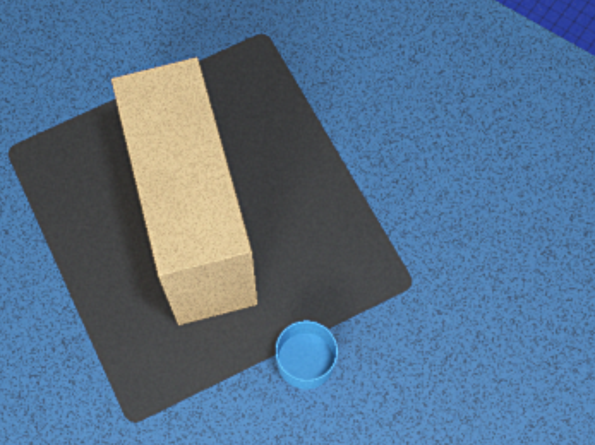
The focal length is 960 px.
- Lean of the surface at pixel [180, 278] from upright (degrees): 1 deg
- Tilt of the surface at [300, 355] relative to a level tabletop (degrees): 0 deg
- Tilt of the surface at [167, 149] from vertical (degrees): 90 deg
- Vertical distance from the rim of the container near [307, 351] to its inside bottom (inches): 1.6 inches
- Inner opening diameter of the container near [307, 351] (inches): 2.4 inches
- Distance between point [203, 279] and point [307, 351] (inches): 6.6 inches
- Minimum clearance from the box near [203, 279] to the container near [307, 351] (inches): 2.0 inches
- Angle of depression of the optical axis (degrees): 68 deg
